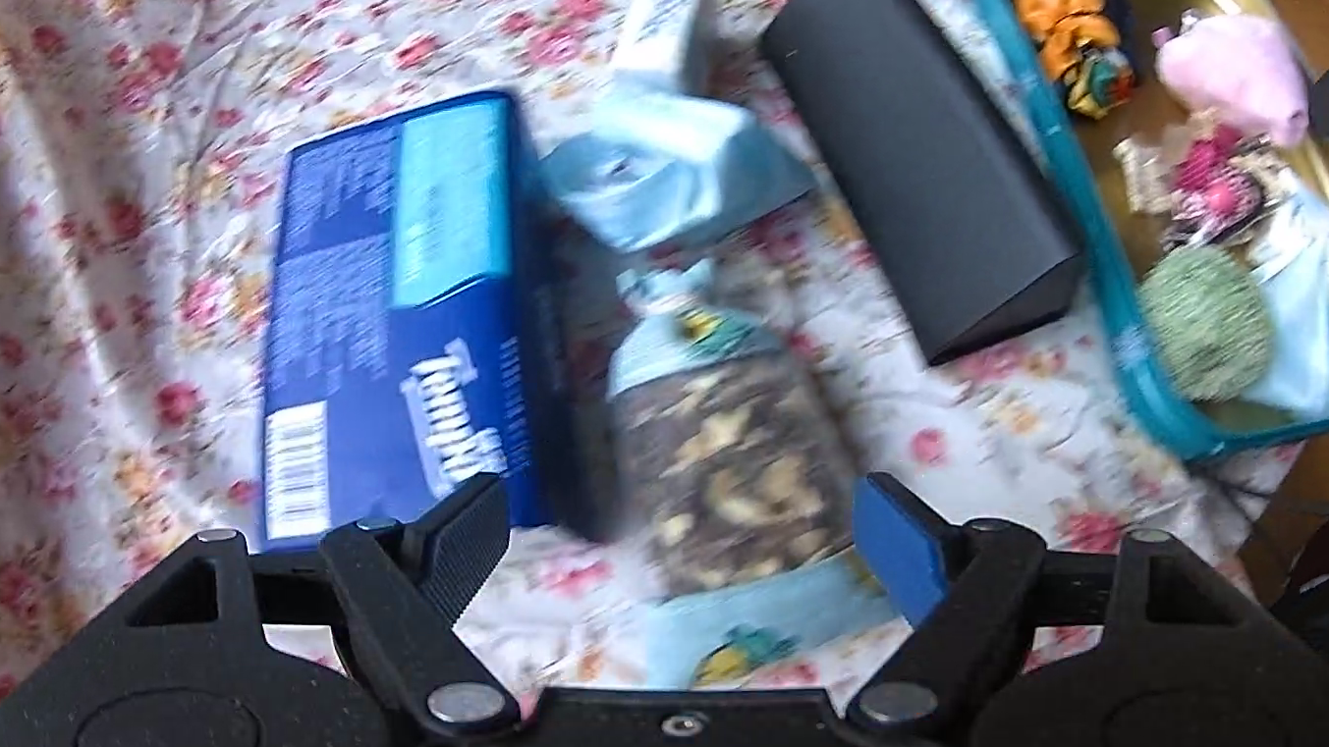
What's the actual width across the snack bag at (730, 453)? Close to 0.06 m.
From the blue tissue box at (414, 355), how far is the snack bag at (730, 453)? I get 0.09 m.
